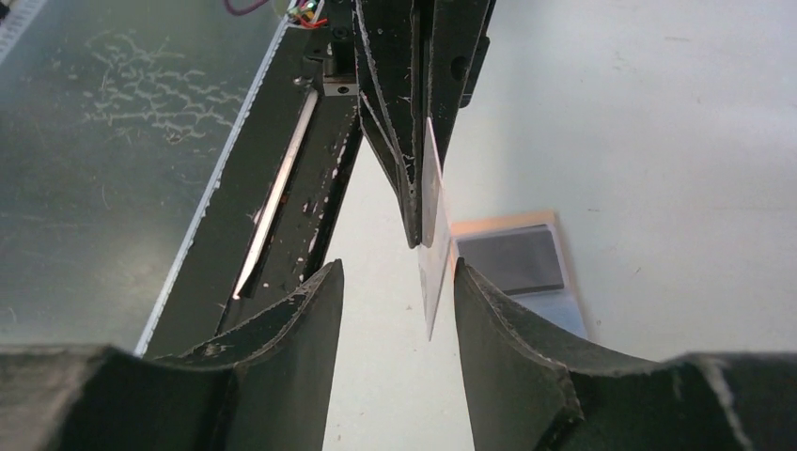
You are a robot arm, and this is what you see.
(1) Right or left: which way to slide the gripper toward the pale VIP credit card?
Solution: right
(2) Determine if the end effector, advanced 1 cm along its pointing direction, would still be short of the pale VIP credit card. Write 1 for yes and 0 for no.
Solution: 1
